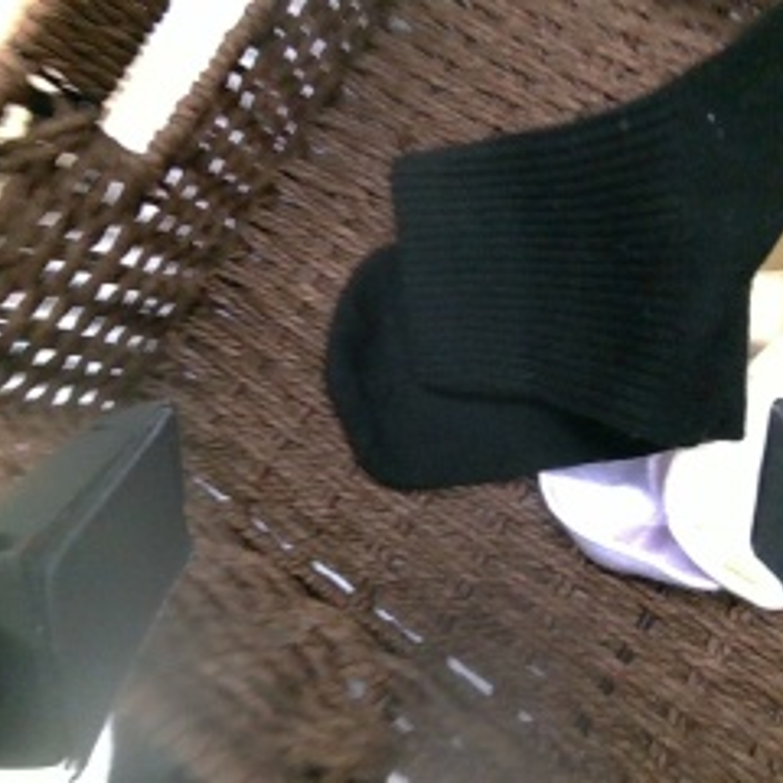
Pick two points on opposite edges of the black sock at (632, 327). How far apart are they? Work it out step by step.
Physical size ≈ 8.2 cm
Edge pixels: (553, 129), (679, 444)
Size in pixels = √((679 - 553)² + (444 - 129)²) = 339 px
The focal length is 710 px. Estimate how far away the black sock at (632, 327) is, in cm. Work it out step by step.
Distance from the camera = focal length × physical size / size in pixels = 710 × 8.2 / 339 = 17.2 cm
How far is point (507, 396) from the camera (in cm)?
21.7
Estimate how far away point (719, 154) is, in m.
0.141
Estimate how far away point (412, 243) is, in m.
0.213
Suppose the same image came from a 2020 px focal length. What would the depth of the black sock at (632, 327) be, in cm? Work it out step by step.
Distance from the camera = focal length × physical size / size in pixels = 2020 × 8.2 / 339 = 48.9 cm
